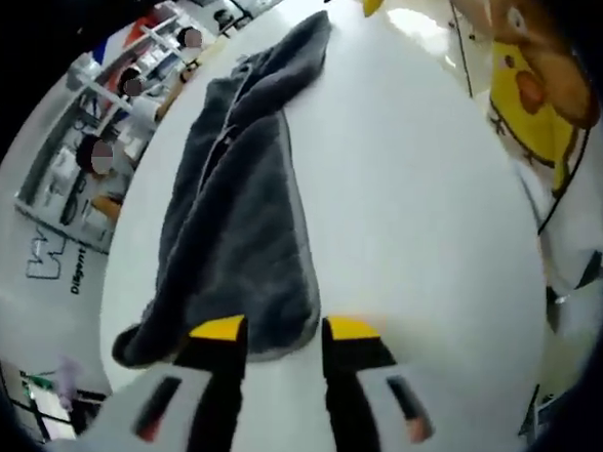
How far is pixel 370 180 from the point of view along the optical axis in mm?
170

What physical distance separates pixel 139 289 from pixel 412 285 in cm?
42.7

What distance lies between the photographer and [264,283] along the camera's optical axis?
6.53 inches

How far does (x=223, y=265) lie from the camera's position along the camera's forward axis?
19.4cm

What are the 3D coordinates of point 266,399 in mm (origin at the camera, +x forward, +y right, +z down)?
(126, -26, 135)

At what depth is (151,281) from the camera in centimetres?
29.5

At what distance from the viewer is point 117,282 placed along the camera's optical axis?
16.56 inches

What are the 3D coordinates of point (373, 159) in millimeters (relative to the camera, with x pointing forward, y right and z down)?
(177, 64, -58)

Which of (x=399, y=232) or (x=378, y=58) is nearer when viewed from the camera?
(x=399, y=232)

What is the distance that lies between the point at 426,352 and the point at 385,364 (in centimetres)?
5.5

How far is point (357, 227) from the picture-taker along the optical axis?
0.158m

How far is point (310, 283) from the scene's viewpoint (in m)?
0.152

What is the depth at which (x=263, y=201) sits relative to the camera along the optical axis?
0.205 metres

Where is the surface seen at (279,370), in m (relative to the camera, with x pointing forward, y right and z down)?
(0.134, -0.015, 0.108)

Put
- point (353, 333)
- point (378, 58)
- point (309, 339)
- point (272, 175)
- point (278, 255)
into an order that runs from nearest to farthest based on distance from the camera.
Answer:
point (353, 333) < point (309, 339) < point (278, 255) < point (272, 175) < point (378, 58)

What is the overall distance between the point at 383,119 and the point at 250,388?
0.279 meters

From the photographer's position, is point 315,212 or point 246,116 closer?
point 315,212

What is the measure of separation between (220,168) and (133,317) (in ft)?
1.086

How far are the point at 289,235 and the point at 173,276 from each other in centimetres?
14.2

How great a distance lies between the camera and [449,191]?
0.129m

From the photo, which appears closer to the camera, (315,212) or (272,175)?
(315,212)

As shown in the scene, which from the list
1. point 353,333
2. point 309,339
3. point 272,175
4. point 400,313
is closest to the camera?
point 353,333

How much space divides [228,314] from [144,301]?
0.242 meters
